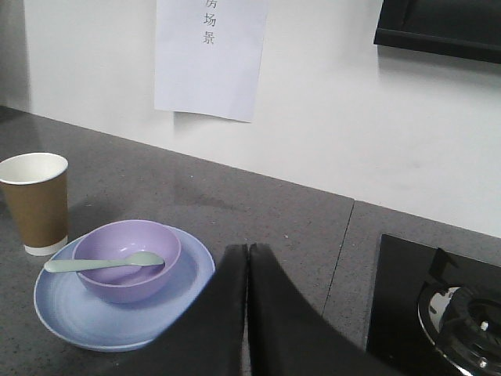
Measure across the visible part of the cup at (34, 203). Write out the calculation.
True size: about 14.5 cm
Edges: (34, 153), (34, 254)
Size in the image = 254 - 153 = 101 px
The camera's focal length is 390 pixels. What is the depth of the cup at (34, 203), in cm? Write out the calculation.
Depth = focal length * true size / size in the image = 390 * 14.5 / 101 = 56.0 cm
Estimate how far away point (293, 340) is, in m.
0.068
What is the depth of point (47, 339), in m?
0.439
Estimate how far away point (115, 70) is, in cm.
86.3
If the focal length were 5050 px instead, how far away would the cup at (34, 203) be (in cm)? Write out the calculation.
Depth = focal length * true size / size in the image = 5050 * 14.5 / 101 = 725.0 cm
